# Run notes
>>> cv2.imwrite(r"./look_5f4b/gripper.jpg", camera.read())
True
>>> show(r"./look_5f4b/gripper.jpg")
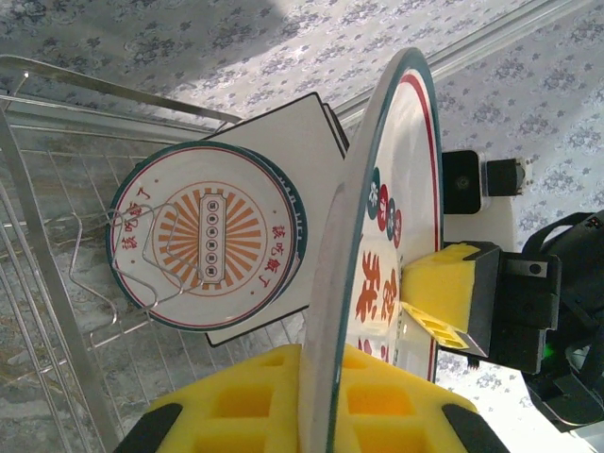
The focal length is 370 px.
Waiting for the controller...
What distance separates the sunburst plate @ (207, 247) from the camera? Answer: 36.1 centimetres
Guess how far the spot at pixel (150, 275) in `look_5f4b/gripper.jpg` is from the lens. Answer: 35.3 centimetres
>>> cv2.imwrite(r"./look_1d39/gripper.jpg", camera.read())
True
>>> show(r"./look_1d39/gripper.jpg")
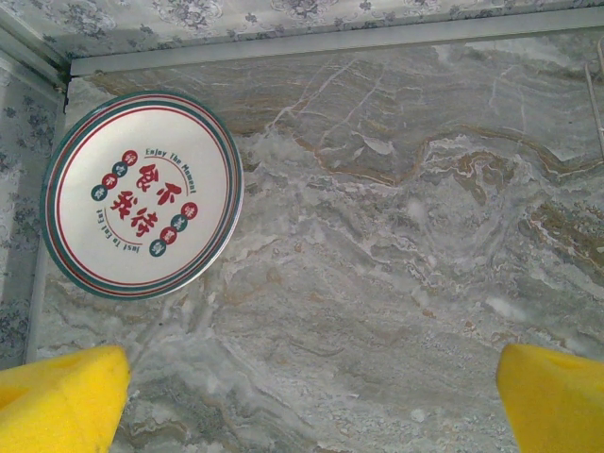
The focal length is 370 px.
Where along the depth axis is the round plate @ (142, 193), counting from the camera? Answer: 35.2 centimetres
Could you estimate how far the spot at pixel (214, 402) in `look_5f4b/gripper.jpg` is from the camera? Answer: 6.5 centimetres
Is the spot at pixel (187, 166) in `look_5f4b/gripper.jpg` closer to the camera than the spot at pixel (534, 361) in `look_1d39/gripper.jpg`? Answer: no
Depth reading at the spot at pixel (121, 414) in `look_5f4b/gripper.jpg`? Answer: 31.7 centimetres
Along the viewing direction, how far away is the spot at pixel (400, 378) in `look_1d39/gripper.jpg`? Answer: 30.7 centimetres
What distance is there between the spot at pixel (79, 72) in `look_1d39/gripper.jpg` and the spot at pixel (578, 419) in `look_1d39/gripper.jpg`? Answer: 53.4 centimetres
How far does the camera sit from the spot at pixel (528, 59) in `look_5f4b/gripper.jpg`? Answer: 68.7 centimetres
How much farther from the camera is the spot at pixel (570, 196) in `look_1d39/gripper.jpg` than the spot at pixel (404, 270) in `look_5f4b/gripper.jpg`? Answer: 14.0 centimetres
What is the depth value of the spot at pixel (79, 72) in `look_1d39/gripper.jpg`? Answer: 43.5 centimetres
